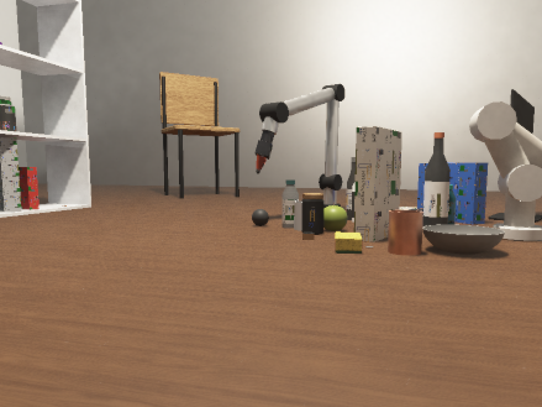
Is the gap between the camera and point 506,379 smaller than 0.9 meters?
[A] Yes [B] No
A
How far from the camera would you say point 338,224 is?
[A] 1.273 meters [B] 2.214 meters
A
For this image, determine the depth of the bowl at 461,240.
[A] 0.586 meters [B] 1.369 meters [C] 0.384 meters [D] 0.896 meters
D
